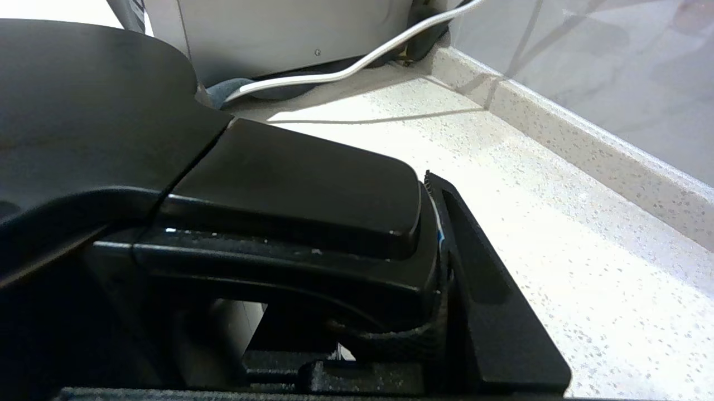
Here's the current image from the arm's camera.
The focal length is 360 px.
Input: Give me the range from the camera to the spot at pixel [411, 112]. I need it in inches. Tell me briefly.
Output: About 18.7 inches from the camera.
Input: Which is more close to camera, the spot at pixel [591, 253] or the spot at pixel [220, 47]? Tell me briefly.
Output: The spot at pixel [591, 253] is the nearer one.
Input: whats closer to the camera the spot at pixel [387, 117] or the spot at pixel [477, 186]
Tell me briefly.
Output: The closer one is the spot at pixel [477, 186].
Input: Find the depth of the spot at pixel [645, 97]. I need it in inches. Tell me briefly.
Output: That's 14.1 inches.
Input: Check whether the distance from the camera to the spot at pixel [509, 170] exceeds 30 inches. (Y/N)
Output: N
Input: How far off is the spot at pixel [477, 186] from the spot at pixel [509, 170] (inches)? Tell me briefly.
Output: Best guess: 2.2 inches.
